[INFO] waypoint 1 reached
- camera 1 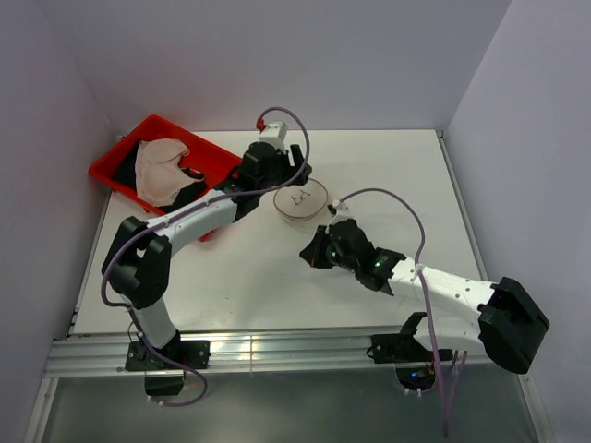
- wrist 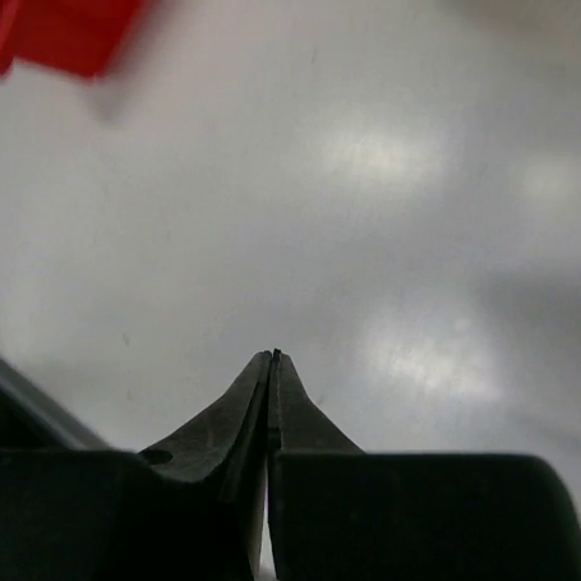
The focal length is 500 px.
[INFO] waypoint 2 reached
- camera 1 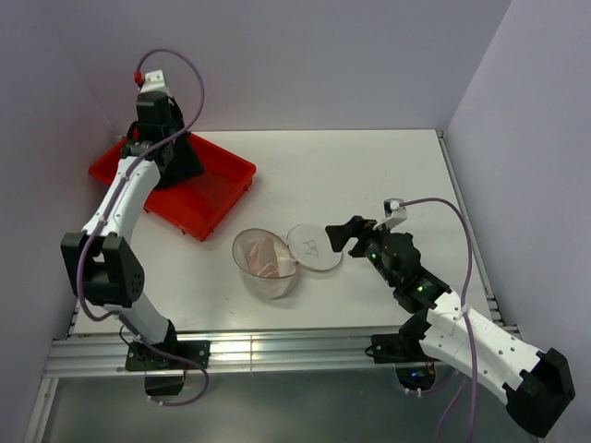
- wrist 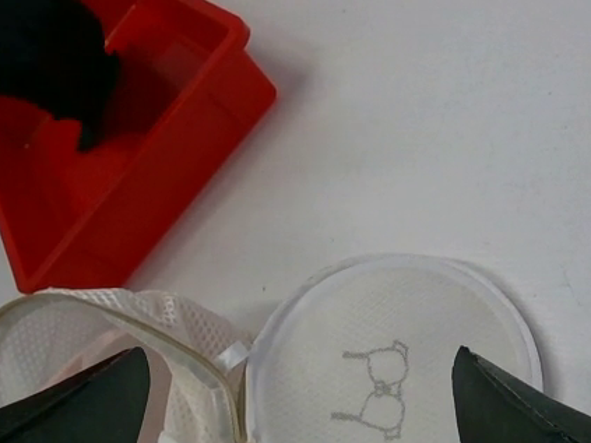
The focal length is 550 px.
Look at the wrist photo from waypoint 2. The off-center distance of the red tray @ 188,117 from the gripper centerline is 103 mm left.
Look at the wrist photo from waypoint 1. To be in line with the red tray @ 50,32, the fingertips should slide 146 mm left.
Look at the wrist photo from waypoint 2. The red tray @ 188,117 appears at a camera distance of 447 mm.
